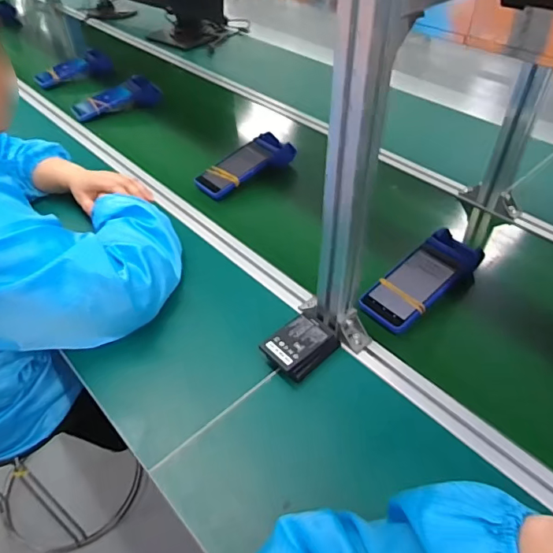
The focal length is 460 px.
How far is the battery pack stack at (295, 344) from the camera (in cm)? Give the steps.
Endpoints: (273, 369), (324, 324)
Physical size ≈ 9.3 cm
Size in the image = √((324 - 273)² + (369 - 324)²) = 68 px
Distance from the camera = focal length · physical size / size in the image = 460 · 9.3 / 68 = 62.9 cm
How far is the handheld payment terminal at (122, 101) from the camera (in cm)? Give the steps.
Endpoints: (71, 109), (159, 88)
Physical size ≈ 23.7 cm
Size in the image = √((159 - 71)² + (109 - 88)²) = 90 px
Distance from the camera = focal length · physical size / size in the image = 460 · 23.7 / 90 = 121.1 cm
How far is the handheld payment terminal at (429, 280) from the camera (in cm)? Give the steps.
Endpoints: (377, 322), (466, 245)
Physical size ≈ 18.6 cm
Size in the image = √((466 - 377)² + (322 - 245)²) = 118 px
Distance from the camera = focal length · physical size / size in the image = 460 · 18.6 / 118 = 72.5 cm
